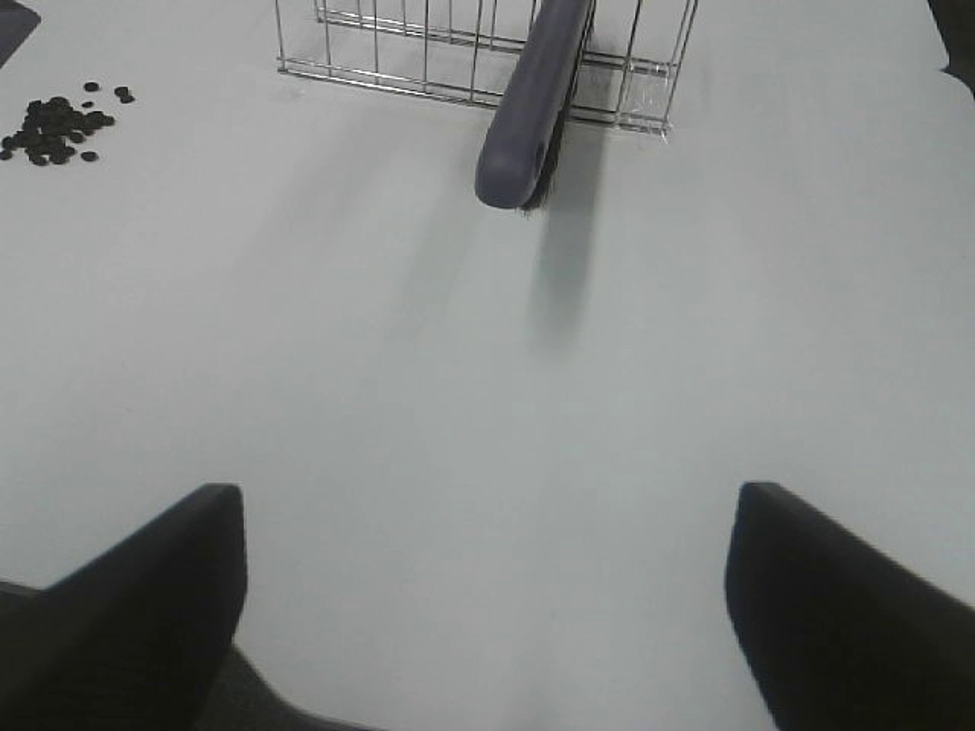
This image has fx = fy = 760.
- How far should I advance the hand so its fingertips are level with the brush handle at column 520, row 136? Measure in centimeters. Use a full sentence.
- Projected onto the approach axis, the distance from the fingertips to the brush handle at column 520, row 136 comes to 25.3 cm.
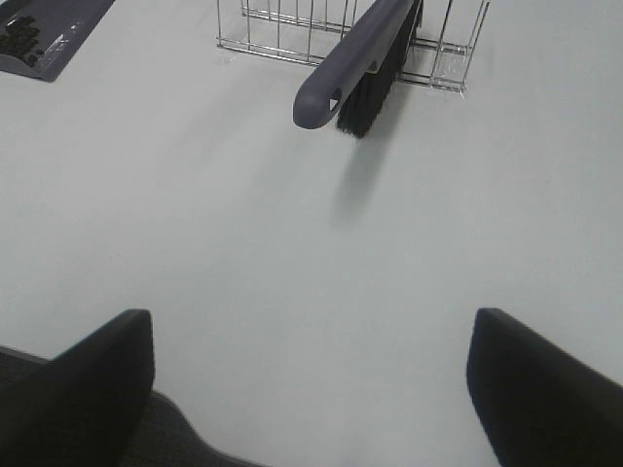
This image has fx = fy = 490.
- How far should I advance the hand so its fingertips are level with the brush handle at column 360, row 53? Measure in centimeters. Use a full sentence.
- Projected onto the approach axis, the distance from the fingertips to the brush handle at column 360, row 53 comes to 29.7 cm.
